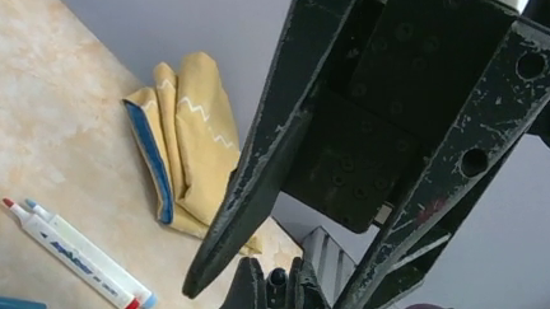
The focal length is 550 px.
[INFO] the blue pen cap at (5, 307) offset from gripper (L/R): 15.1 cm to the left.
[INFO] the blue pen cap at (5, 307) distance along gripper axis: 6.9 cm.
